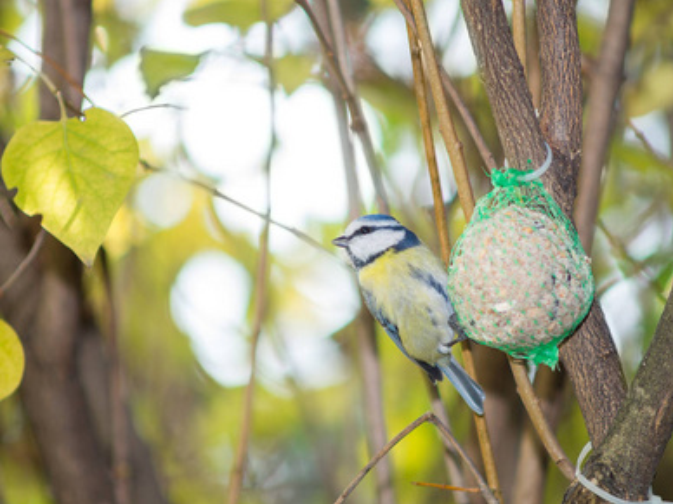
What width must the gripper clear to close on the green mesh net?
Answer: ~0.060m.
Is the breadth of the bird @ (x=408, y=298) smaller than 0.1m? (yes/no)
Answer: Yes.
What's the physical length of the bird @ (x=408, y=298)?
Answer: ~0.118m.
